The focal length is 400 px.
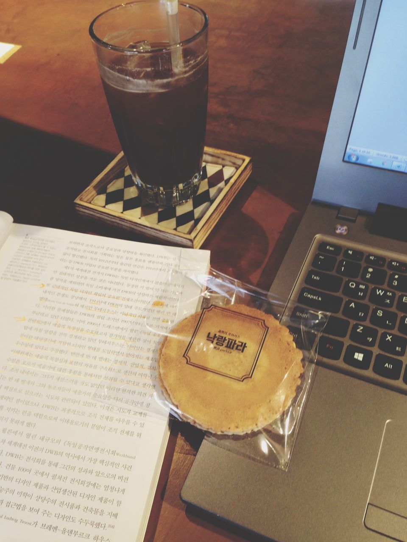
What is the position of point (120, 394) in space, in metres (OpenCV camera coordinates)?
(-0.08, 0.12, 0.39)

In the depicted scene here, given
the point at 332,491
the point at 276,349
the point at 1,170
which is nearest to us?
the point at 332,491

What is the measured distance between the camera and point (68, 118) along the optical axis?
2.43ft

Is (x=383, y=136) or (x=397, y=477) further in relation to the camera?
(x=383, y=136)

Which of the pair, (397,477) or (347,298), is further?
(347,298)

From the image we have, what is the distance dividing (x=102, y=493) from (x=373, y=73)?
0.47 metres

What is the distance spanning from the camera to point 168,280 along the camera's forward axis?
1.54ft

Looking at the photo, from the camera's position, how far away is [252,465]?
34 centimetres

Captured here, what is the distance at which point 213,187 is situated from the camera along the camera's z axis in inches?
22.5

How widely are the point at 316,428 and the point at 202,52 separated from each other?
1.38ft

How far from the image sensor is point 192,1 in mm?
1019

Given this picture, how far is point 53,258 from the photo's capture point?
0.51 m

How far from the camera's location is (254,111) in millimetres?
729

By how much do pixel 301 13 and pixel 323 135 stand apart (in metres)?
0.48

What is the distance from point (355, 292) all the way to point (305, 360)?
94 mm

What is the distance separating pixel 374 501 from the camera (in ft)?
1.05

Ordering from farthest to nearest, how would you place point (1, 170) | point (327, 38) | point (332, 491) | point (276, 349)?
point (327, 38), point (1, 170), point (276, 349), point (332, 491)

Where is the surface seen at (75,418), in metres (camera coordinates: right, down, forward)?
(-0.12, 0.14, 0.38)

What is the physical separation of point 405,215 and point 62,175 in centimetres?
50

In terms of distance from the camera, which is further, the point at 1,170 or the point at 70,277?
the point at 1,170

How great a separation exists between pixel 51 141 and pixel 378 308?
59 centimetres

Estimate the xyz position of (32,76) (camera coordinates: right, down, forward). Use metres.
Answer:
(-0.36, -0.41, 0.84)

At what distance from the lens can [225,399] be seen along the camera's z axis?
1.15 ft
